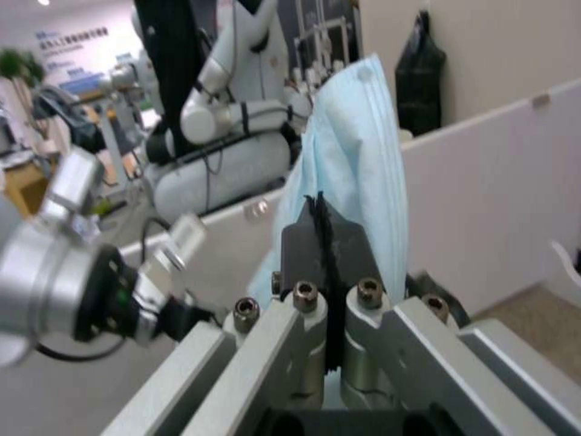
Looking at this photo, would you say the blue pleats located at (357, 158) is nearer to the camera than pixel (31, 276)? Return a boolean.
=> True
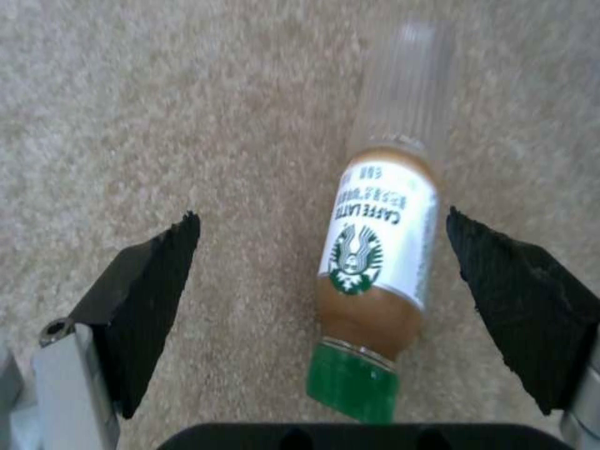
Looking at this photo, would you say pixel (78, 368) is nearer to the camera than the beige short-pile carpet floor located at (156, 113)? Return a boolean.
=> True
